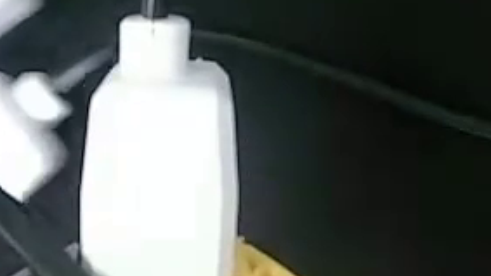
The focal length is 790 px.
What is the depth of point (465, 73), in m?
0.173
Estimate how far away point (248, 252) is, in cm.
13.6
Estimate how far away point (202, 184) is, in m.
0.125
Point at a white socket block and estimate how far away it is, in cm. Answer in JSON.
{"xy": [155, 210], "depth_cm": 12.5}
